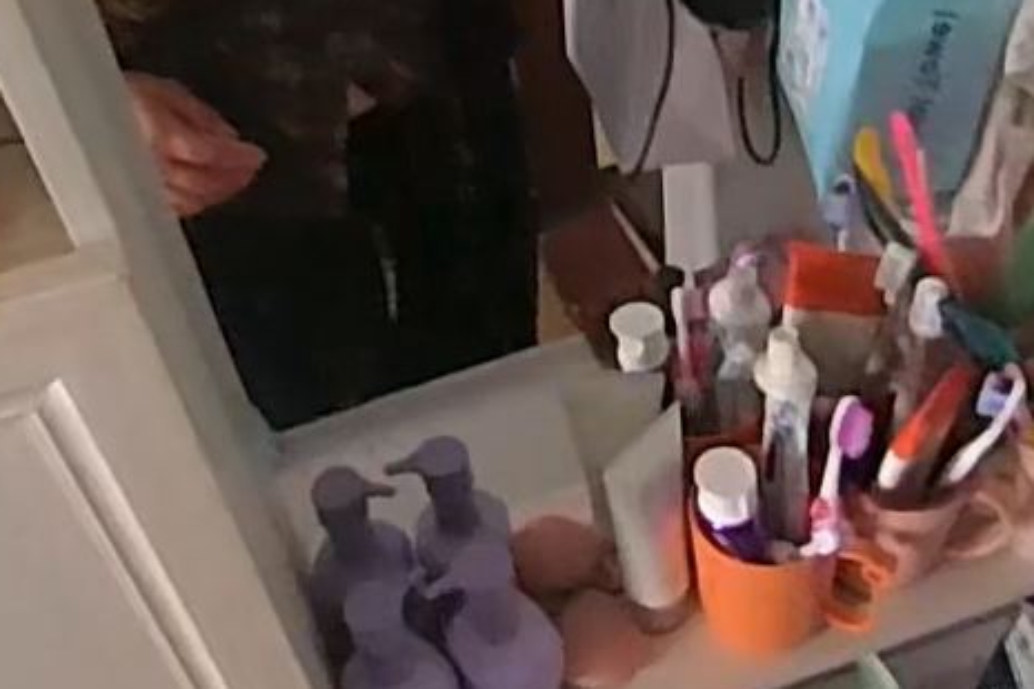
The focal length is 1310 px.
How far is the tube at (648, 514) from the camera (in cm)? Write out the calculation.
Edges: (656, 417), (673, 624)
Real span ≈ 11.7 cm
Span in the image = sqrt((673 - 656)^2 + (624 - 417)^2) = 208 px
Depth = focal length * real span / span in the image = 1310 * 11.7 / 208 = 73.7 cm
